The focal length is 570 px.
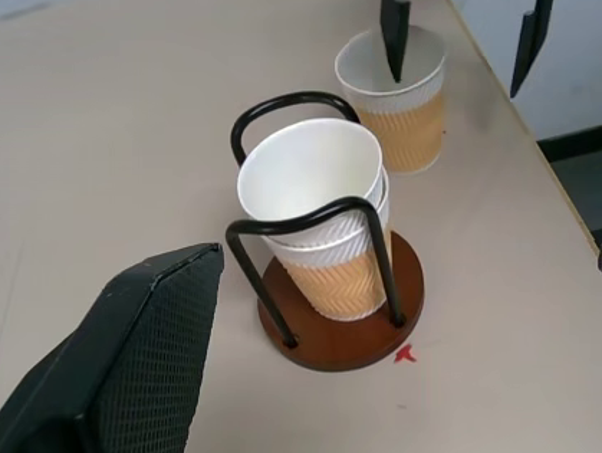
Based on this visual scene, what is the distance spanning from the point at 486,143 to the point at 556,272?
11.4 centimetres

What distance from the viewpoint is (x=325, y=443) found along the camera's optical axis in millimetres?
299

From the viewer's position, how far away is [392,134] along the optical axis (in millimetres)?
359

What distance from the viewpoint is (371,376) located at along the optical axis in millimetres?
315

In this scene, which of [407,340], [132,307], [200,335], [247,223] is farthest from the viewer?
[407,340]

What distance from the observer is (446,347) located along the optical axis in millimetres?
314

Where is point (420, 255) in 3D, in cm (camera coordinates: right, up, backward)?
(7.6, -1.8, -35.5)

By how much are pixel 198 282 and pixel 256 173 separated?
205mm

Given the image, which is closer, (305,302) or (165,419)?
(165,419)

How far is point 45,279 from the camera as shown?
0.42m

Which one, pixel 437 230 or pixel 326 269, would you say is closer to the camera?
pixel 326 269

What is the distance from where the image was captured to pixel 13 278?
1.402 feet

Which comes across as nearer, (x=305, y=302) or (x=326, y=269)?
(x=326, y=269)

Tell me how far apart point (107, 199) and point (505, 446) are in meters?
0.33

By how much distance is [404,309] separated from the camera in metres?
0.33

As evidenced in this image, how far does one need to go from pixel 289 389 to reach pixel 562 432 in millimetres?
146

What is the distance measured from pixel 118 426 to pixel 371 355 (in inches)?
10.23

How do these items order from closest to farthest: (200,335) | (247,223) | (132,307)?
1. (132,307)
2. (200,335)
3. (247,223)

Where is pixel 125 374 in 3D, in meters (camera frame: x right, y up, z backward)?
(-0.020, -0.017, -0.068)

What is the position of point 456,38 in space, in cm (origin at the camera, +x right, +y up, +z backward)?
(13.2, 16.0, -46.8)

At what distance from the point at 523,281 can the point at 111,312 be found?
0.972 feet

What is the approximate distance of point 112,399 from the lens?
6.5cm

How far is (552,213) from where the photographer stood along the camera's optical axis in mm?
346
